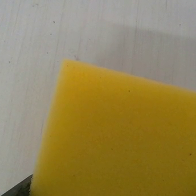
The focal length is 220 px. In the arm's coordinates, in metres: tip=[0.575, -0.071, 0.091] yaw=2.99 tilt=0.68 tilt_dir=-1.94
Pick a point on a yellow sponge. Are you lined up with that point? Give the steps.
Yellow sponge: at (133, 155)
Going straight down, the gripper lands at: (122, 186)
Gap right in the image: about 0.001 m
Gap up in the image: about 0.012 m
Image right, in the arm's axes = (cos(yaw), sin(yaw)) = (cos(2.99), sin(2.99)) = (-0.989, 0.151)
Image up, in the arm's axes = (-sin(yaw), cos(yaw)) = (-0.151, -0.989)
Move = gap right * image right + gap up * image up = 0.001 * (-0.989, 0.151) + 0.012 * (-0.151, -0.989) = (-0.003, -0.012) m
Target = tip + move = (0.575, -0.071) + (-0.003, -0.012) = (0.572, -0.083) m
Length of the move = sqrt((-0.003)^2 + (-0.012)^2) = 0.012 m
Lined up (within 0.02 m)? 0.012 < 0.02, so yes
